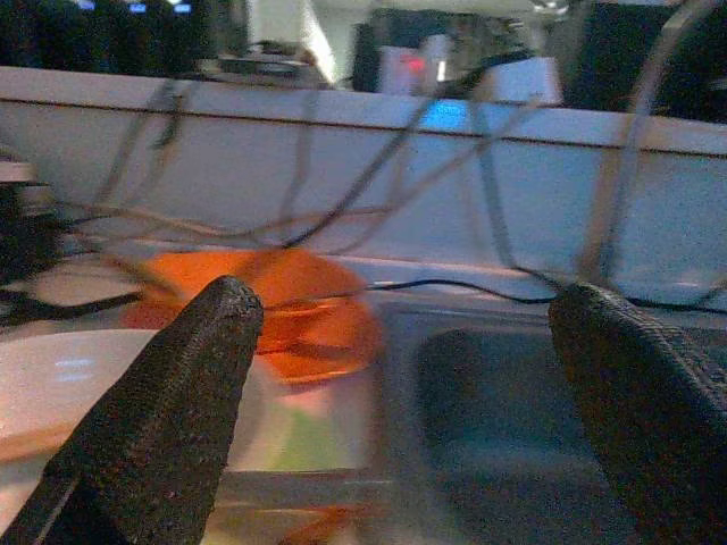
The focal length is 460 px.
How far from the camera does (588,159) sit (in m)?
0.515

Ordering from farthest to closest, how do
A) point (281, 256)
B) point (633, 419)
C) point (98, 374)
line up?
point (281, 256)
point (98, 374)
point (633, 419)

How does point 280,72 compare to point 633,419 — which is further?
point 280,72

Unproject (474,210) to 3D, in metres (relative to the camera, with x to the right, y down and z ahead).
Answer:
(0.124, -0.074, 0.537)

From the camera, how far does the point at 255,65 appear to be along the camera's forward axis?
1.532ft

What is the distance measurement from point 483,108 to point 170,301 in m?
0.368

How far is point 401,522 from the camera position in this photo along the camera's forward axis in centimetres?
22.2

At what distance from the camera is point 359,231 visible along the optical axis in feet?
1.814

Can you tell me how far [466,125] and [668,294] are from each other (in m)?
0.332

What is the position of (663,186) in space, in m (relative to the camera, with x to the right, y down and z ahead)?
(0.342, -0.101, 0.527)

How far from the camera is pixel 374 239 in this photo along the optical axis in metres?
0.556

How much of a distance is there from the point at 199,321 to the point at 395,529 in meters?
0.185

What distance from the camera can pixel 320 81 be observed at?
1.652 feet

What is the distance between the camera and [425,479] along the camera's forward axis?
255 mm

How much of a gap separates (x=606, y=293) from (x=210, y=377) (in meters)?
0.073

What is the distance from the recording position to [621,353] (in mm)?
75

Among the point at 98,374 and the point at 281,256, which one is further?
the point at 281,256

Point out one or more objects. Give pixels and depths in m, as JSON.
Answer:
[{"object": "white plate", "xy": [69, 382], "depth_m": 0.216}]
